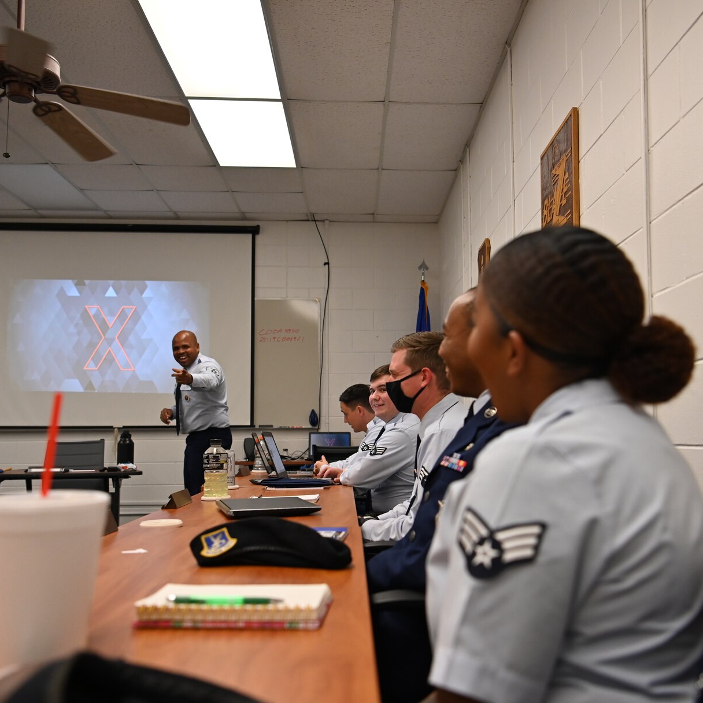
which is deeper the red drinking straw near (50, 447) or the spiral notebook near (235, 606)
the spiral notebook
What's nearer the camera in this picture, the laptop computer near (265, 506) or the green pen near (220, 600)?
the green pen
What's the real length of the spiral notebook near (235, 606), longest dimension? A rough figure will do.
0.22 metres
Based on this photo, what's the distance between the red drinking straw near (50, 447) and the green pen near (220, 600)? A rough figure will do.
0.30 metres
